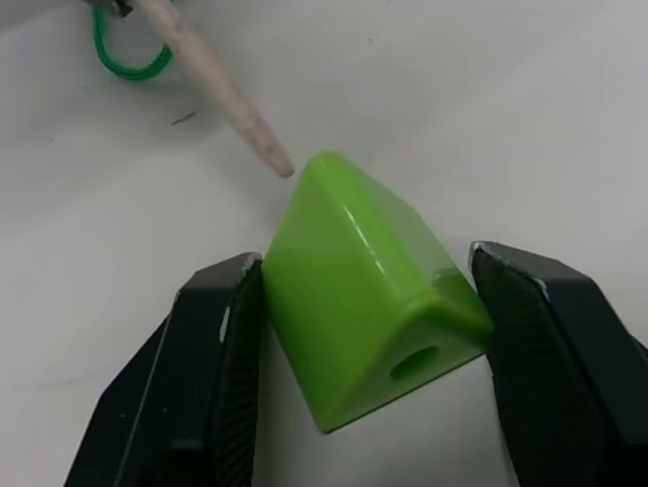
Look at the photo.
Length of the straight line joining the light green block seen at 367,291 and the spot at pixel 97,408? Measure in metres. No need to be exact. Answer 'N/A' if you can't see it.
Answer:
0.03
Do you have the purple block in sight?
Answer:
No.
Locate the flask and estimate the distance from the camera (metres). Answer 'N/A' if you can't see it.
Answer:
N/A
